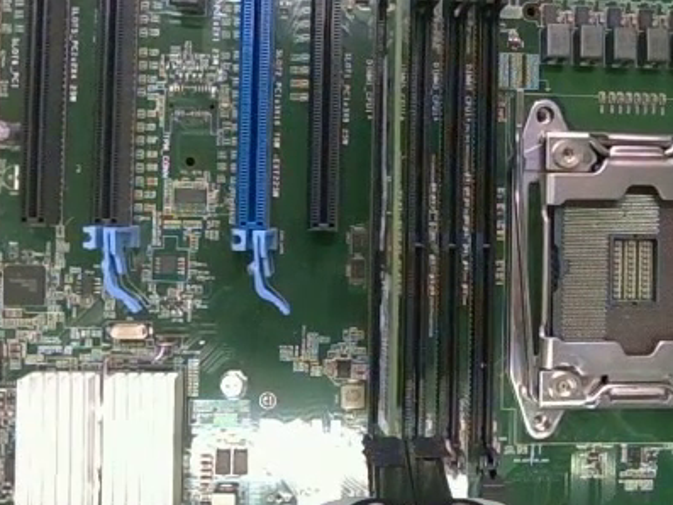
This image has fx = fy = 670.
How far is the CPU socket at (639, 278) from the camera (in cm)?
20.8
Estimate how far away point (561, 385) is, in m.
0.20
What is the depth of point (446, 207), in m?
0.20
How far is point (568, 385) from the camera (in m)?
0.20
